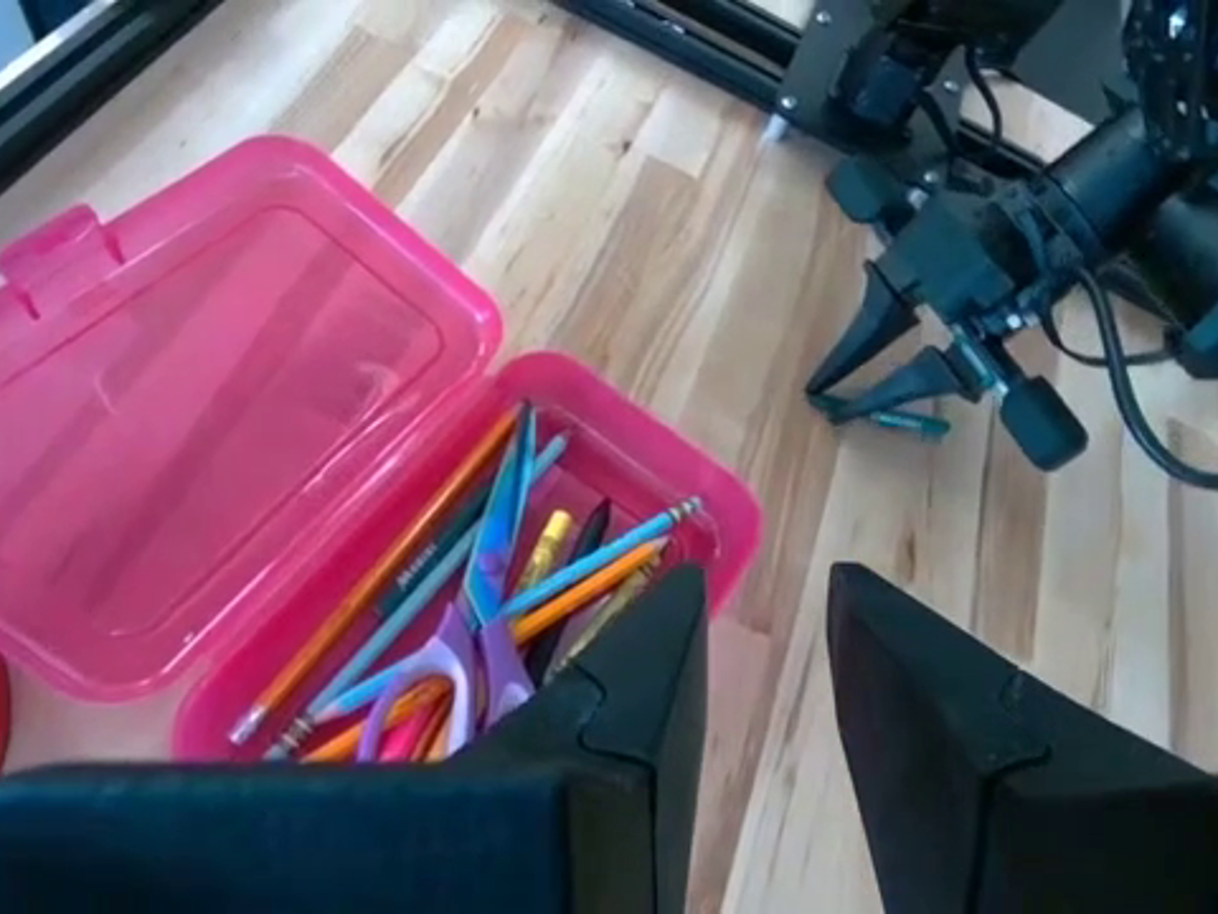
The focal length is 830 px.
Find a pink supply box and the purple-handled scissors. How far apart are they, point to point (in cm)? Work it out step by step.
Pink supply box: at (194, 410), depth ≈ 34.3 cm
Purple-handled scissors: at (470, 651), depth ≈ 31.1 cm
Difference in the image plane ≈ 15.7 cm
Depth difference = 34.3 - 31.1 = 3.2 cm
Total distance = sqrt(difference in the image plane^2 + depth difference^2) = sqrt(15.7^2 + 3.2^2) = 16.0 cm
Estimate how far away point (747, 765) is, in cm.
35.5
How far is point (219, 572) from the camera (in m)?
0.316
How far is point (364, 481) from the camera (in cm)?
33.1
